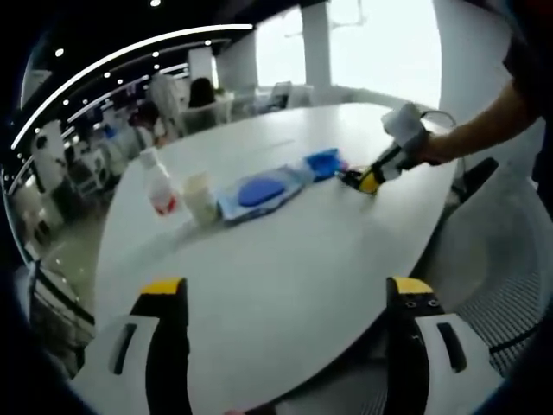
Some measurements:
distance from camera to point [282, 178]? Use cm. 43.3 cm
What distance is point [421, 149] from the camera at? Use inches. 9.6 in
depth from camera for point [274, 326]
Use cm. 18.6 cm
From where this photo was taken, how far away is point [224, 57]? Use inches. 163.9 in
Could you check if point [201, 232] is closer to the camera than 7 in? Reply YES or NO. NO
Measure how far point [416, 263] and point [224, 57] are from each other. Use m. 6.442 m
